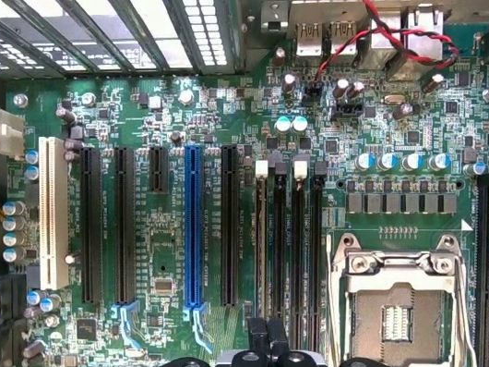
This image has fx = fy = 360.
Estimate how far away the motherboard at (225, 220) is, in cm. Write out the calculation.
Physical size ≈ 26.9 cm
Endpoints: (7, 227), (479, 213)
Size in the image = sqrt((479 - 7)^2 + (227 - 213)^2) = 472 px
Depth = focal length * physical size / size in the image = 360 * 26.9 / 472 = 20.5 cm
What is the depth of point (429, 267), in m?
0.201
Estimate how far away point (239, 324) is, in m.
0.212
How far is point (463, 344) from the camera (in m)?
0.202
